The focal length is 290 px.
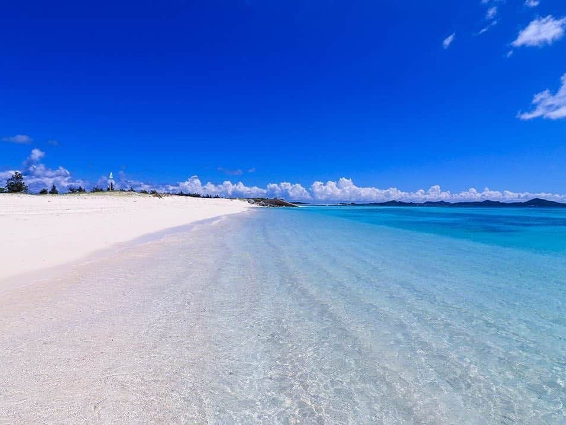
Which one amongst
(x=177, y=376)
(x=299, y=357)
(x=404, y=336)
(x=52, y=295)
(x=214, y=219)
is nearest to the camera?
(x=177, y=376)

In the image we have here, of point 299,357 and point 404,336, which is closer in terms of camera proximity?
point 299,357

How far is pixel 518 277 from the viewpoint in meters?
7.47

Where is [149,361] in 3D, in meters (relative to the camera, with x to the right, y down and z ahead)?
(-1.45, 1.63, 3.09)

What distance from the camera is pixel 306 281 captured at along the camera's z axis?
21.3 feet

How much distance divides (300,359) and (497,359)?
2.38 meters

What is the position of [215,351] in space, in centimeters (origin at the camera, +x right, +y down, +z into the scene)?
(-81, 166, 341)

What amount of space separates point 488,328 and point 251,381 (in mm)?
3682

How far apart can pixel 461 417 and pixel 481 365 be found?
1123 mm

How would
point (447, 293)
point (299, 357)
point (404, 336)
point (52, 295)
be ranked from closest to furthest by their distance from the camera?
point (299, 357) → point (404, 336) → point (52, 295) → point (447, 293)

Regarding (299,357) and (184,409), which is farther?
(299,357)

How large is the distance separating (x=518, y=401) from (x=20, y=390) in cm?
456

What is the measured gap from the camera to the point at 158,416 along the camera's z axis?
7.67 feet

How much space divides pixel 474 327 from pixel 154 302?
199 inches

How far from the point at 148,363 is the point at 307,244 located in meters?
9.37

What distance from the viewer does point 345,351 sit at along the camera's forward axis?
11.7 feet

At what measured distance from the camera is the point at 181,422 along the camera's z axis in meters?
2.30

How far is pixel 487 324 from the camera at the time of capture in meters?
4.54

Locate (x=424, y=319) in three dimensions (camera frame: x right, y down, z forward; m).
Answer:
(2.19, 1.68, 4.60)

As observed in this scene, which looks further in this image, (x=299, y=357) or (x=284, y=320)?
(x=284, y=320)

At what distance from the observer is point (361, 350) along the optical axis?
11.9 ft

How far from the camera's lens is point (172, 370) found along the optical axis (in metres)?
2.96

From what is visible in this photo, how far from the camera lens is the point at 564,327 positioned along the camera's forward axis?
4516 millimetres
